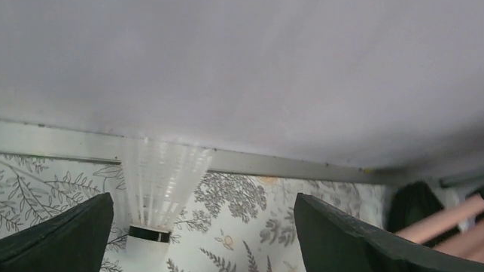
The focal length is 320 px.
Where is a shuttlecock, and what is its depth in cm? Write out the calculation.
Pixel: (165, 167)
Edge pixels: (150, 263), (169, 143)
Size in pixels = sqrt((169 - 150)^2 + (263 - 143)^2) = 121 px
True size: about 9.2 cm
Distance = focal length * true size / size in pixels = 320 * 9.2 / 121 = 24.3 cm
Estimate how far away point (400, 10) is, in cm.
14.9
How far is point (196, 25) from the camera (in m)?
0.141
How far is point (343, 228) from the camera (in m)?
0.095
